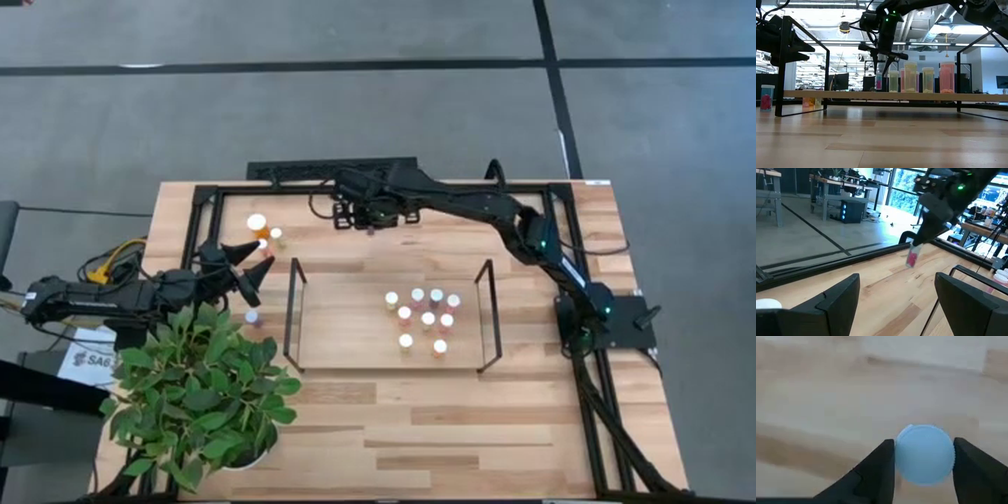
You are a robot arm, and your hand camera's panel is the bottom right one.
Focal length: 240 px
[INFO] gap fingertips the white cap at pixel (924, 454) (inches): 0.4
